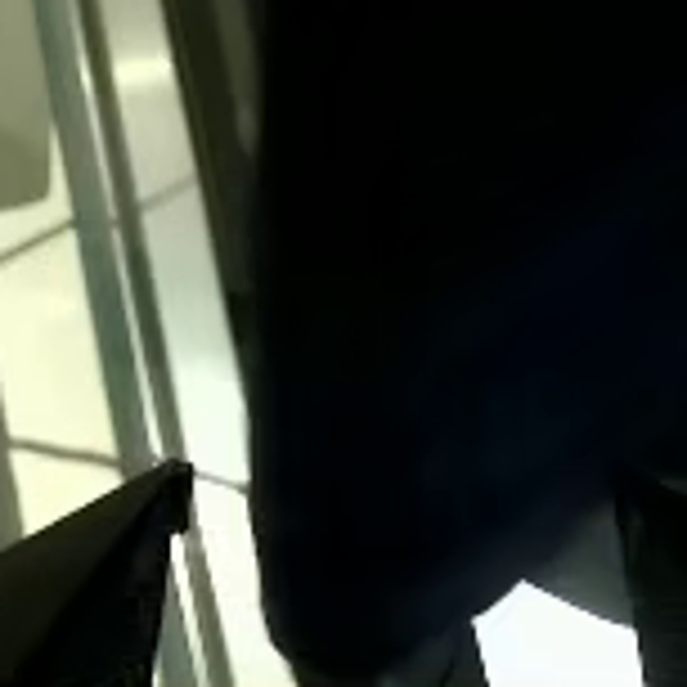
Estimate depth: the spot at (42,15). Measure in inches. approx. 14.6 inches
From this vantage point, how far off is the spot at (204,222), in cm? approx. 35.3 centimetres
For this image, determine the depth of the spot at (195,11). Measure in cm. approx. 36.4 centimetres
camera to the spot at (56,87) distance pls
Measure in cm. approx. 36.7 centimetres
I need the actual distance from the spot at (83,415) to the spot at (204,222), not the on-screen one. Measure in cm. approx. 7.9 centimetres
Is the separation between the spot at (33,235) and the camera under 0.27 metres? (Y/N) N
